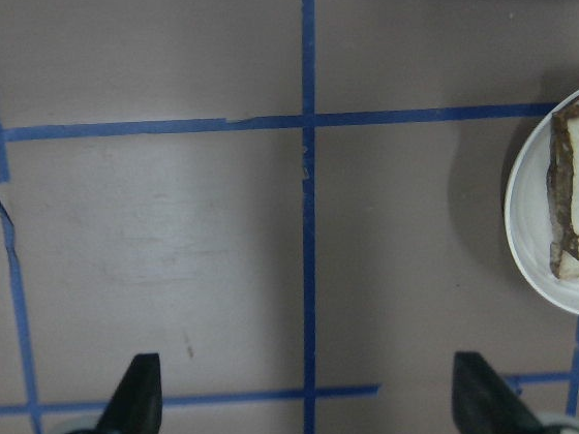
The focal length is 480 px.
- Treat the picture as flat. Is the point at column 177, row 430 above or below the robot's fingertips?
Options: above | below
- below
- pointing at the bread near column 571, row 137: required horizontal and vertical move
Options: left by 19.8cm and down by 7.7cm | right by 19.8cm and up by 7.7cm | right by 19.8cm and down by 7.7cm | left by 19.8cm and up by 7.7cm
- right by 19.8cm and up by 7.7cm
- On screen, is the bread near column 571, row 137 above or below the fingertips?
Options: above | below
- above
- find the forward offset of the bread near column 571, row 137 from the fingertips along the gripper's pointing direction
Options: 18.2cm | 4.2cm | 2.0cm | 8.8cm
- 18.2cm
